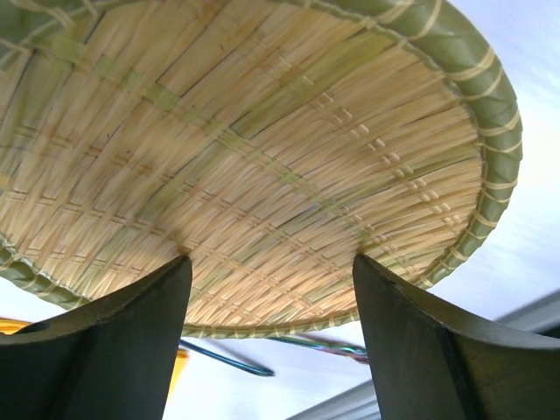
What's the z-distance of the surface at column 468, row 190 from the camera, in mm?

121 millimeters or so.

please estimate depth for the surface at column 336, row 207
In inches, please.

5.2 inches.

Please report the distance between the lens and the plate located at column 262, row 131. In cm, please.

10.7 centimeters.

